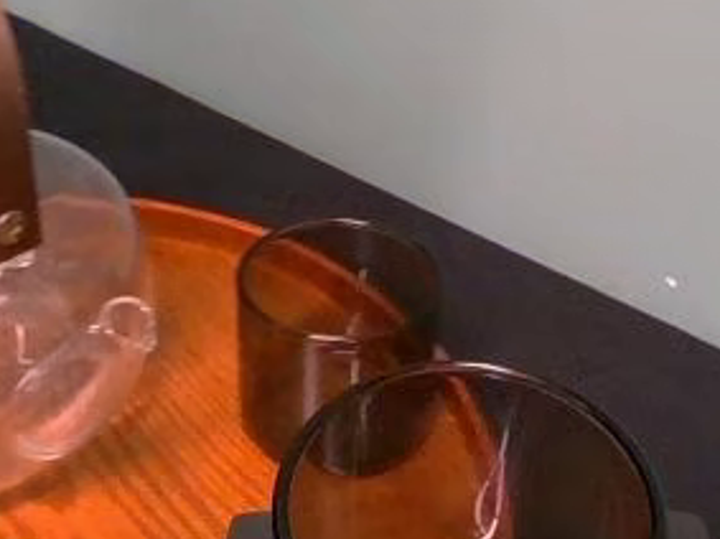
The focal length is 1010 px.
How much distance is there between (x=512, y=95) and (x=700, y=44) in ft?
0.304

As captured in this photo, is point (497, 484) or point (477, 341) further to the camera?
point (477, 341)

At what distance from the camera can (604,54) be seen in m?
0.404

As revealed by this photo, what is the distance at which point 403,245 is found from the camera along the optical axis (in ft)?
1.128

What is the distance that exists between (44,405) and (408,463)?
0.417 ft

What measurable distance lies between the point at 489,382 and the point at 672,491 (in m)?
0.169

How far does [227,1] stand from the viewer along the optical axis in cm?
53.9

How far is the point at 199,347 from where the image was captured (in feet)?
1.266

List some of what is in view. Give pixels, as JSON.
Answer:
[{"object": "glass", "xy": [469, 517]}]

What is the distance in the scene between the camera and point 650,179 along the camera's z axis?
41.4 cm

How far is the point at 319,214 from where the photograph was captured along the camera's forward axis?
48.0cm

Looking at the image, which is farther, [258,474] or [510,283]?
[510,283]

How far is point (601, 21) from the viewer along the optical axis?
1.307 feet

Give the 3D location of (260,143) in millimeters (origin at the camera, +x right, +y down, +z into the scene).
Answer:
(-52, -67, 537)

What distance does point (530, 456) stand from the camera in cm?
20.5

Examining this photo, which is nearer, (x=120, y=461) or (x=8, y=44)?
(x=8, y=44)

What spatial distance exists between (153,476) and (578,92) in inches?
9.10

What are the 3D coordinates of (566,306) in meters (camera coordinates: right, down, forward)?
(0.089, 0.016, 0.430)
